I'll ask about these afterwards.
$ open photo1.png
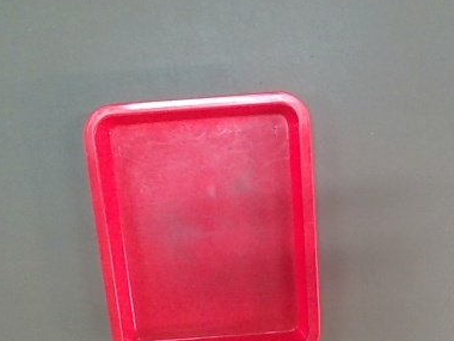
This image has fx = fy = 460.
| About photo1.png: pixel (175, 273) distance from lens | 595 millimetres |
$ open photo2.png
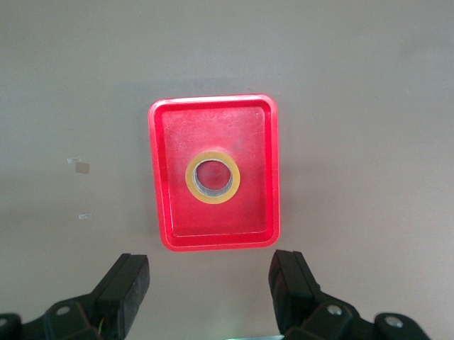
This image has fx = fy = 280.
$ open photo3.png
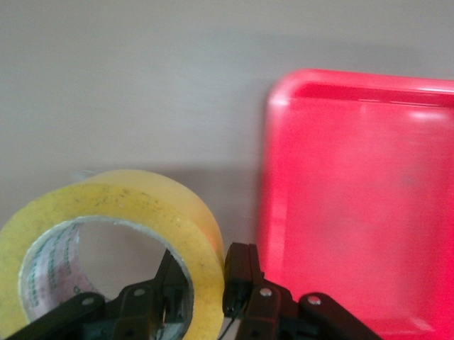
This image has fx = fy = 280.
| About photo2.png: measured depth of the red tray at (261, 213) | 629 millimetres |
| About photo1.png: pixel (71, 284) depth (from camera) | 603 millimetres |
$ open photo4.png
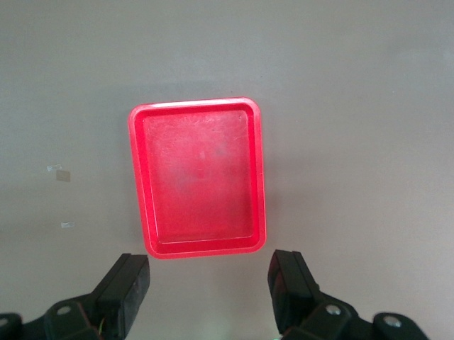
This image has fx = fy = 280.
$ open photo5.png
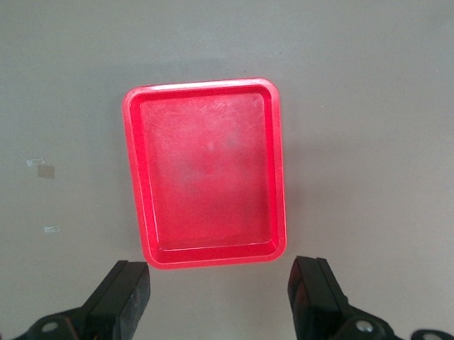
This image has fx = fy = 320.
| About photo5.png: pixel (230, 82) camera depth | 538 millimetres |
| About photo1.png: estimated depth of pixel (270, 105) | 551 millimetres |
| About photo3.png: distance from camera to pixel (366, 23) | 290 millimetres |
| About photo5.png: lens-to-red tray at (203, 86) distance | 540 millimetres |
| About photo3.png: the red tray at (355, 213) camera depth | 319 millimetres |
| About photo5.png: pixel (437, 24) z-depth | 525 millimetres |
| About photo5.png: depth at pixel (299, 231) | 614 millimetres |
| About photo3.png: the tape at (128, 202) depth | 112 millimetres |
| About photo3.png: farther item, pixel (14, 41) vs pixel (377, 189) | pixel (377, 189) |
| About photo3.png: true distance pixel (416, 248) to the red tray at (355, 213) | 97 millimetres |
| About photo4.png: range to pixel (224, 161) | 592 millimetres |
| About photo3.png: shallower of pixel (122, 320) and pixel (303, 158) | pixel (122, 320) |
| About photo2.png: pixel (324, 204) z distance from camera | 626 millimetres |
